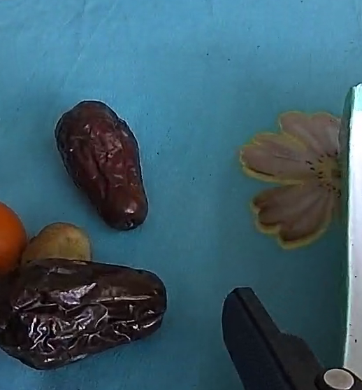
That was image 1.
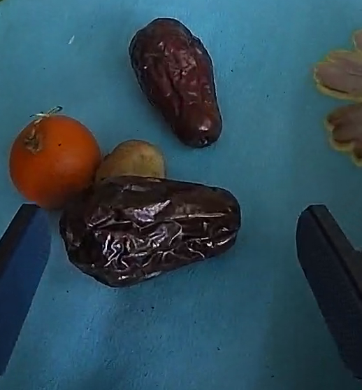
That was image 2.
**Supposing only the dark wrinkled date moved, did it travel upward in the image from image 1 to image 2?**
yes

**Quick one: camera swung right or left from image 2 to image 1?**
right

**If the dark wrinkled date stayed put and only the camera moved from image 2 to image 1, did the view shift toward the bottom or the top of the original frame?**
the top

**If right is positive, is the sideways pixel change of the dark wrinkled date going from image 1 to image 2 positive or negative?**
positive

